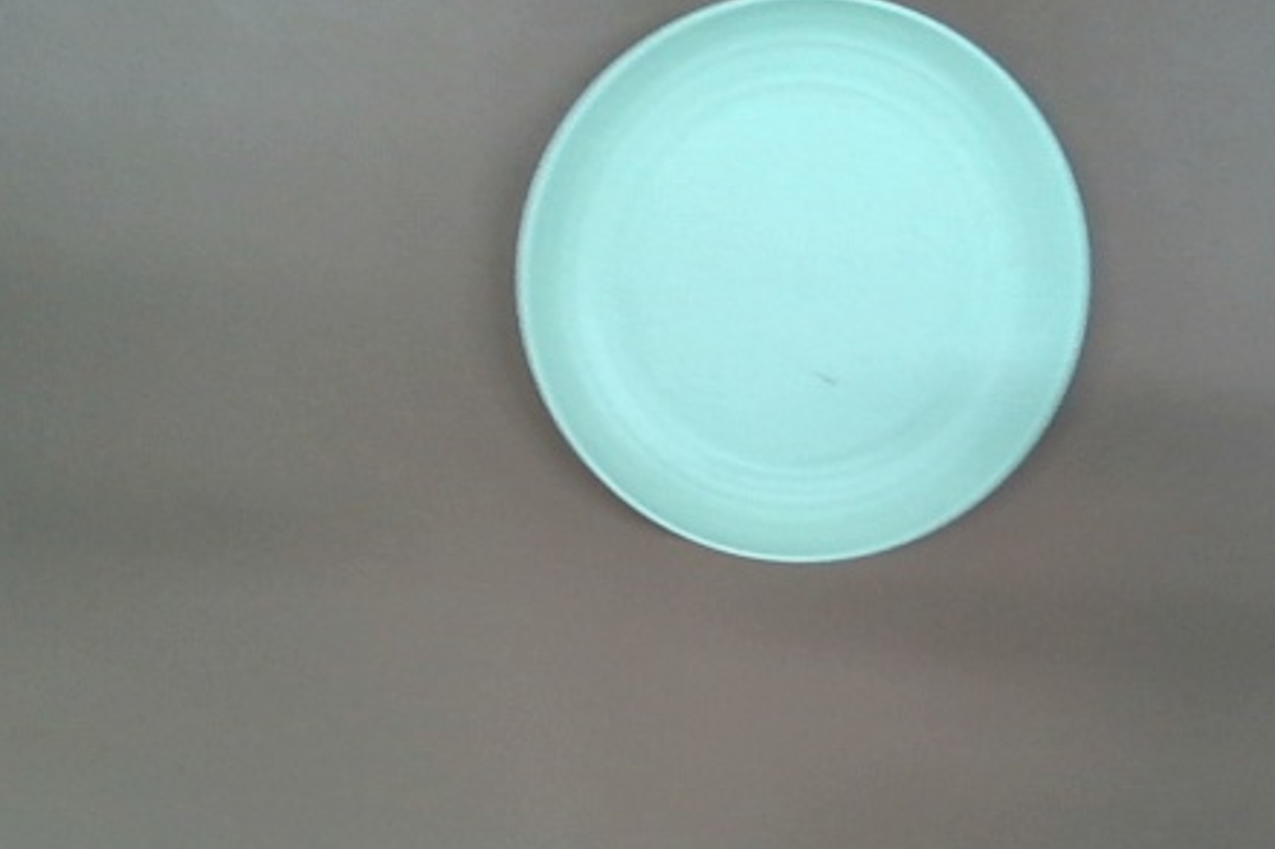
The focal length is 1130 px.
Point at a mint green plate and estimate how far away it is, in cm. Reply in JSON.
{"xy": [804, 247], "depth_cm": 45.9}
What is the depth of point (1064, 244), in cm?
44.7
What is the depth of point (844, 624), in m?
0.513
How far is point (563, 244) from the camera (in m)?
0.449
